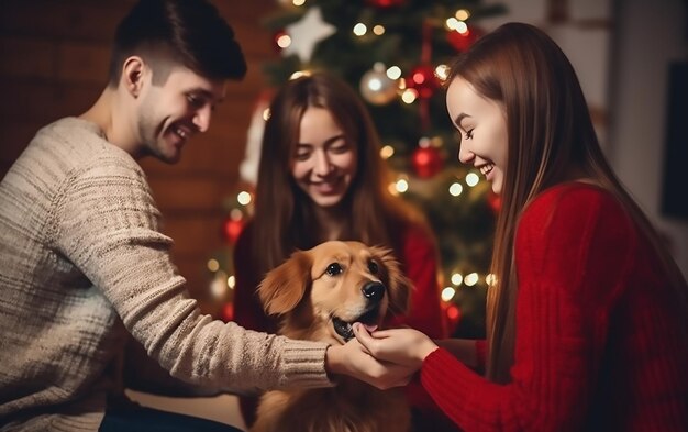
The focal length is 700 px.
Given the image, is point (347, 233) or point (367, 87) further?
point (367, 87)

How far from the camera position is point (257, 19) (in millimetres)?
4250

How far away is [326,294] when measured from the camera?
1414 millimetres

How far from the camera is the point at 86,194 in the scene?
4.50ft

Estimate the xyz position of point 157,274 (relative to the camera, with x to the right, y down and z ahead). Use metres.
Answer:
(-0.36, 0.11, 1.35)

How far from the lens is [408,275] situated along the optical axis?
175 cm

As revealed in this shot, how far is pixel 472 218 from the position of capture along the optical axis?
2.90 m

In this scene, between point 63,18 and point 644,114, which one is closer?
point 63,18

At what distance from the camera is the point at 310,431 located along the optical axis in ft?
4.65

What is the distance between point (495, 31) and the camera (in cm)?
133

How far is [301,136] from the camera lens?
173cm

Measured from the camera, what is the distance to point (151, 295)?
1.32 metres

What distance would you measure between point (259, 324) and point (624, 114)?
3731 millimetres

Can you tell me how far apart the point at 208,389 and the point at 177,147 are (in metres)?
0.63

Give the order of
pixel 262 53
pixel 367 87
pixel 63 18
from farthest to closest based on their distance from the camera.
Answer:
1. pixel 262 53
2. pixel 63 18
3. pixel 367 87

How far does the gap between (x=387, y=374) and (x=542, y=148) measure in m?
0.50

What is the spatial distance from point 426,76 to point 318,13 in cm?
60

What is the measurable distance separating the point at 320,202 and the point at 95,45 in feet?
8.13

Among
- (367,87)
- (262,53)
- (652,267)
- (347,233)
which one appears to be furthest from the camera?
(262,53)

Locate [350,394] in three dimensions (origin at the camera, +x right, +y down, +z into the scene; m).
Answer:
(0.01, 0.37, 1.45)

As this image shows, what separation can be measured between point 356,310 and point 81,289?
589 millimetres

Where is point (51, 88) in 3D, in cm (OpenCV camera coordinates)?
(-147, -64, 349)

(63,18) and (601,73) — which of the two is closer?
(63,18)
